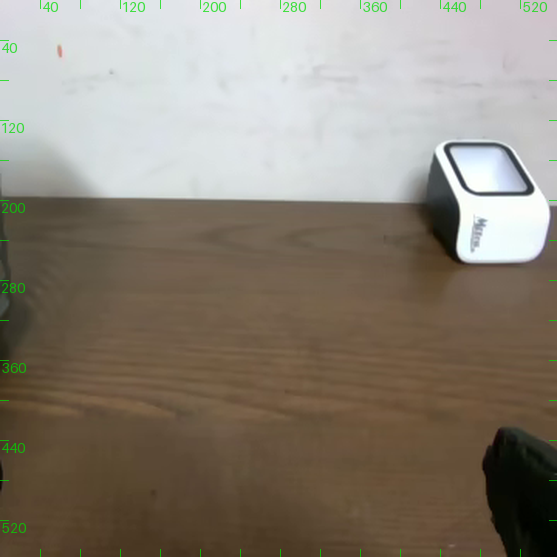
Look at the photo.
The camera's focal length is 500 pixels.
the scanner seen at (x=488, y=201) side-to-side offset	23.2 cm right.
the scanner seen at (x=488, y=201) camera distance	46.5 cm.
